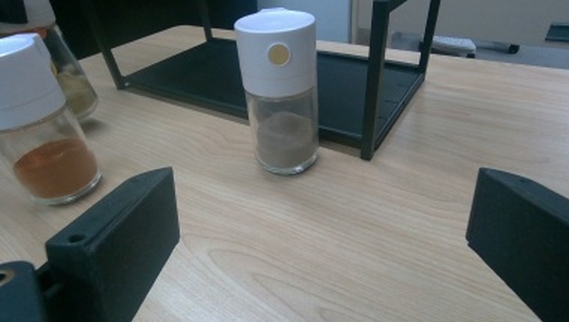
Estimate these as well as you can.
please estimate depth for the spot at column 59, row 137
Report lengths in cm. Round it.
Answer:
27 cm
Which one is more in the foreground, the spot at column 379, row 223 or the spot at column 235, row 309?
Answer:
the spot at column 235, row 309
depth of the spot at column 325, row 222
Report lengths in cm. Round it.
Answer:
26 cm
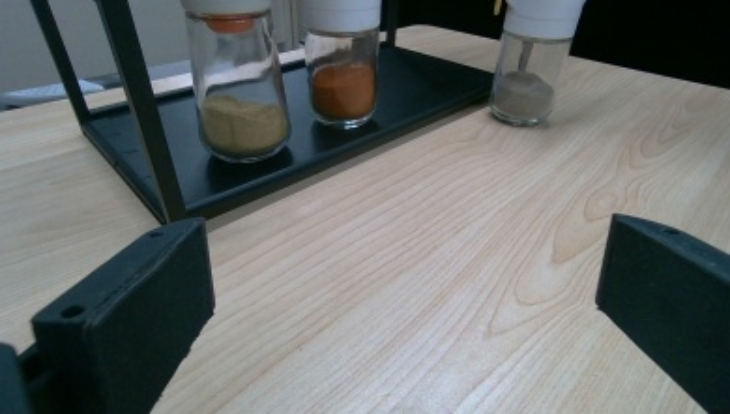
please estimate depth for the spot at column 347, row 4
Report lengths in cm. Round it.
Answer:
29 cm
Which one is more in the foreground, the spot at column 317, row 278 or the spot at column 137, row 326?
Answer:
the spot at column 137, row 326
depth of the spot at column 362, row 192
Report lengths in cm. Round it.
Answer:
29 cm
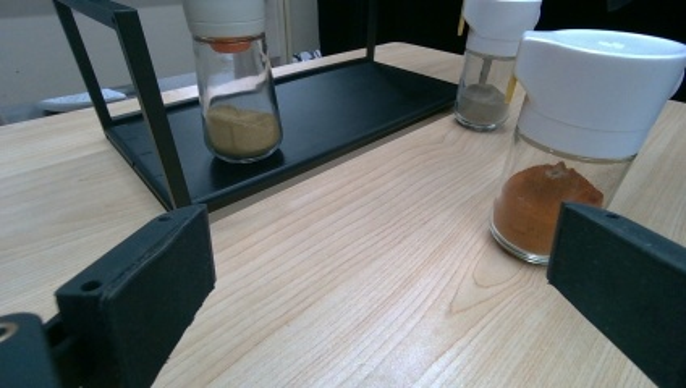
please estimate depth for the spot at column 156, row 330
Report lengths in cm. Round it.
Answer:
7 cm
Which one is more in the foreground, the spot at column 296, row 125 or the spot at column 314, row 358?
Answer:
the spot at column 314, row 358
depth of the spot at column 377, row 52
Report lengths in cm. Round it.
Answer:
66 cm
